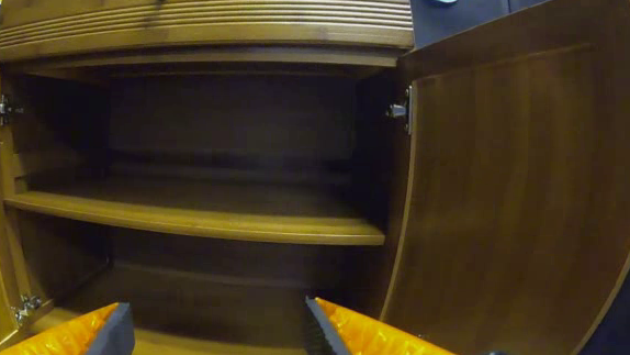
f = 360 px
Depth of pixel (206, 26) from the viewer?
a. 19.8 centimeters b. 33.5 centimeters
b
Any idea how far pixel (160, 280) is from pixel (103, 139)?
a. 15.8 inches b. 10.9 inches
a
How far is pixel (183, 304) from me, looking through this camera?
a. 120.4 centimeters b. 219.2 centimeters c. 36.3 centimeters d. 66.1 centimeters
d
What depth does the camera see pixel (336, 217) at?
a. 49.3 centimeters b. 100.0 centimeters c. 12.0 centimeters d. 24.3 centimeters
a
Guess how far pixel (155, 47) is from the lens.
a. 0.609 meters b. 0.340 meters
b
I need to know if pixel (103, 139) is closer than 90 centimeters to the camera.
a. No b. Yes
b
